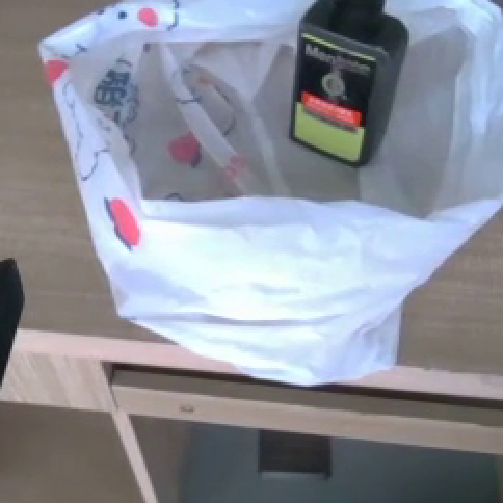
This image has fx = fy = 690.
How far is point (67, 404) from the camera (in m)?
0.551
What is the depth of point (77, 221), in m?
0.465
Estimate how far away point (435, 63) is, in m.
0.481
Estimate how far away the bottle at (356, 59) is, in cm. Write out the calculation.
Physical size ≈ 6.5 cm
Edge pixels: (297, 48), (399, 68)
Apparent size = √((399 - 297)² + (68 - 48)²) = 104 px
Depth = focal length · physical size / apparent size = 690 · 6.5 / 104 = 43.1 cm
